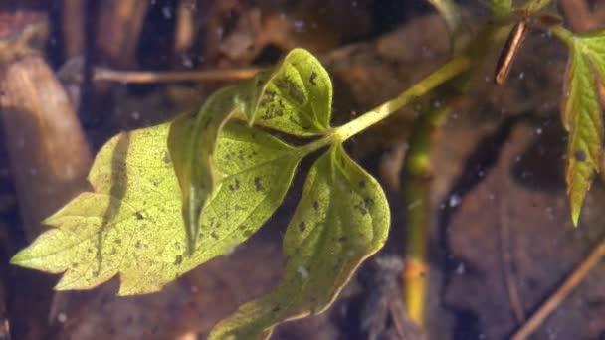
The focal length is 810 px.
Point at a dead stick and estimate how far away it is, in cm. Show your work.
Location: (172, 76)
Edge pixels: (93, 78), (260, 70)
Apparent size = sqrt((260 - 93)^2 + (78 - 70)^2) = 167 px
Actual size ≈ 2.8 cm
Distance from the camera = focal length * actual size / apparent size = 810 * 2.8 / 167 = 13.6 cm
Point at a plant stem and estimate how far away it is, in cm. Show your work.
Location: (419, 210)
Edge pixels: (413, 319), (429, 102)
Apparent size = sqrt((429 - 413)^2 + (319 - 102)^2) = 218 px
Actual size ≈ 3.3 cm
Distance from the camera = focal length * actual size / apparent size = 810 * 3.3 / 218 = 12.3 cm
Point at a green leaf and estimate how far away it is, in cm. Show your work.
Location: (154, 213)
Edge pixels: (13, 262), (300, 155)
Apparent size = sqrt((300 - 13)^2 + (262 - 155)^2) = 306 px
Actual size ≈ 3.6 cm
Distance from the camera = focal length * actual size / apparent size = 810 * 3.6 / 306 = 9.5 cm
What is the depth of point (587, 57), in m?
0.095
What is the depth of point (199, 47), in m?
0.136
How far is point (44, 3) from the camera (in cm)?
14.7
